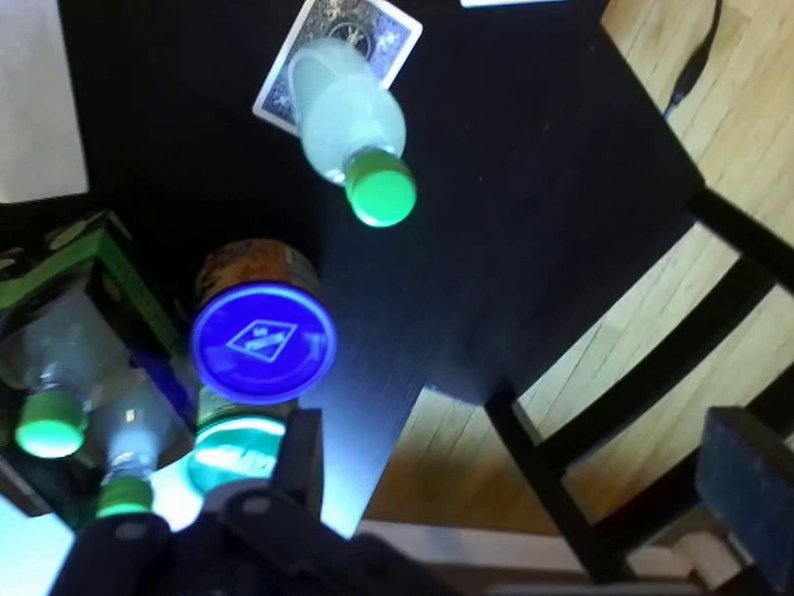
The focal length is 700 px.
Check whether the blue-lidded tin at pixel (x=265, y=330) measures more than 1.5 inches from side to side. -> Yes
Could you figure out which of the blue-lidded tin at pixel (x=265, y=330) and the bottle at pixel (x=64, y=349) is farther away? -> The blue-lidded tin
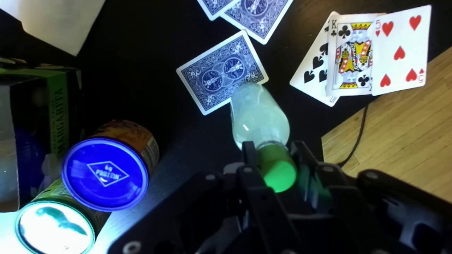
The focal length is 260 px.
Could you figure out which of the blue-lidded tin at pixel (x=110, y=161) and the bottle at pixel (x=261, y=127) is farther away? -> The blue-lidded tin
